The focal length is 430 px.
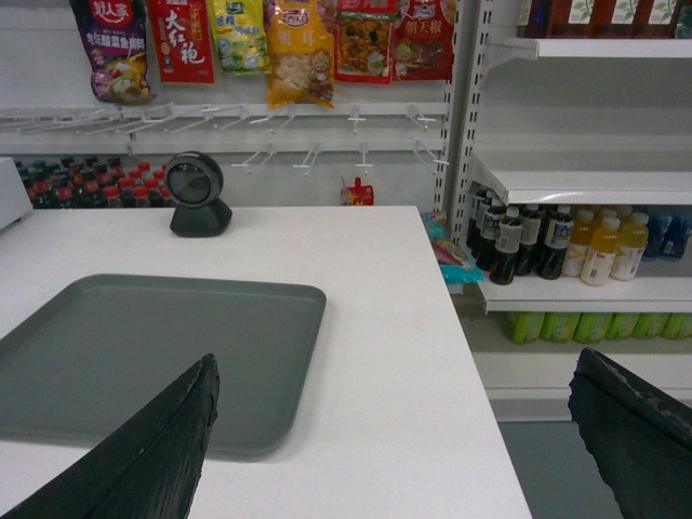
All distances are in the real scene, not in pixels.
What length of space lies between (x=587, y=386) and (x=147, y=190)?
1.072 metres

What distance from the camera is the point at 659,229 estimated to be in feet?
3.943

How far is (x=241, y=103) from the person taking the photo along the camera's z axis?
1.144 meters

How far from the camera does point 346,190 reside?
4.075ft

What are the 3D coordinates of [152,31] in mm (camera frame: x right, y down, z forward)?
(-480, -566, 1032)

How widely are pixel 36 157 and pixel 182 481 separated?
57.20 inches

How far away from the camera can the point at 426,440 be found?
376 mm

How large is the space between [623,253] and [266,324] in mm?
993

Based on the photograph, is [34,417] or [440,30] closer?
[34,417]

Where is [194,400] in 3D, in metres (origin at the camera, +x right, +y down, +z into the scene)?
(-0.031, 0.026, 0.085)

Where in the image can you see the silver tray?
[141,346]

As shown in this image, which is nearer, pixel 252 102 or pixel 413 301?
pixel 413 301

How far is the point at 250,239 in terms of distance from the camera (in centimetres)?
70.6

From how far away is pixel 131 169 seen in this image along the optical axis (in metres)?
1.228

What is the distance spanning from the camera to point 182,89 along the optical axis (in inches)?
44.20

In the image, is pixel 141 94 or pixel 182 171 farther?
pixel 141 94

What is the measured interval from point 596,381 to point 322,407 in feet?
1.126

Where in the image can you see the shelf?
(584, 178)

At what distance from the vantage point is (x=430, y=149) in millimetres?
1223
